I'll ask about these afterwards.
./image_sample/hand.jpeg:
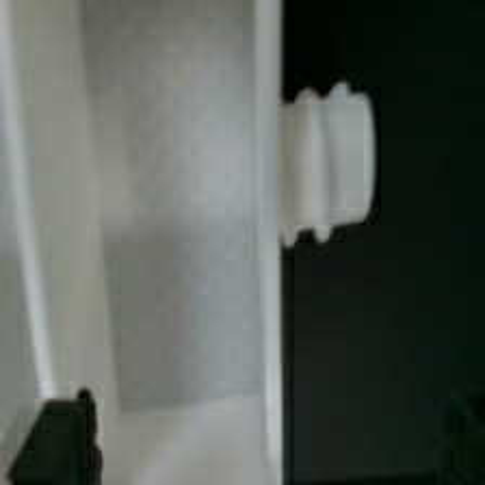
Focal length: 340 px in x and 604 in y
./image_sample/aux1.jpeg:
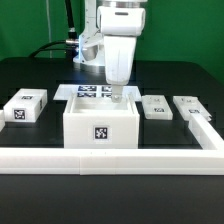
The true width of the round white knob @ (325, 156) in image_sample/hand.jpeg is 2.7 cm.
